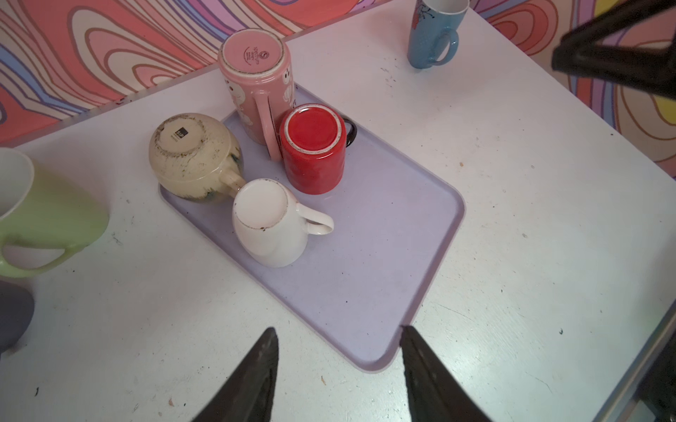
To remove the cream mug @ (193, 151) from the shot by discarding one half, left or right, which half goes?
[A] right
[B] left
[B]
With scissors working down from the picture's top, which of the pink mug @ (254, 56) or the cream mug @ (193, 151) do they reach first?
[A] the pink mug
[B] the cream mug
[A]
